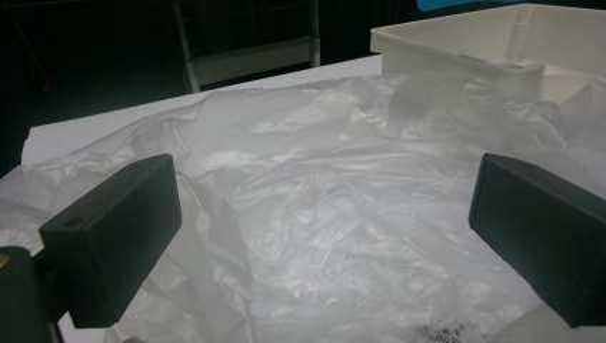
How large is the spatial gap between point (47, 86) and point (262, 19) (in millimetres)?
1180

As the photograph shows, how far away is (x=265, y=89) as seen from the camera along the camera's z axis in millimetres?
221

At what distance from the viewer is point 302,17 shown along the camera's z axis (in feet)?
6.108

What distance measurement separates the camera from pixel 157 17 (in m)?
1.577

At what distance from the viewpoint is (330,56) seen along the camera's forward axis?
1908 mm

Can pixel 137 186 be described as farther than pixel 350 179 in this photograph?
No

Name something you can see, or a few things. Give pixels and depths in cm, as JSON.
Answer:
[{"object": "plastic bag", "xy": [328, 206], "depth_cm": 24.5}]

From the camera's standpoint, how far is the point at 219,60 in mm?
1689

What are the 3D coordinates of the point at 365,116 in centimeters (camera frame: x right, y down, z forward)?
(4.5, -4.0, 22.4)

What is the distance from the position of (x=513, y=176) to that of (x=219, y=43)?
190.6 cm

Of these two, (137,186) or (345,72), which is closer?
(137,186)

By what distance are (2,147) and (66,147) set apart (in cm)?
123.2

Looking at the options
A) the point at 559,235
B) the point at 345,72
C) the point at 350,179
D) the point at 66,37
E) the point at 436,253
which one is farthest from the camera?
the point at 66,37

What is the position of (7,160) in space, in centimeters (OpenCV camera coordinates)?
(-115.4, -4.3, 120.4)

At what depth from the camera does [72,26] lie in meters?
1.502

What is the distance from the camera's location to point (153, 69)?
5.528 feet

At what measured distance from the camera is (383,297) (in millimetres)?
180

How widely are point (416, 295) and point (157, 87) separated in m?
1.867
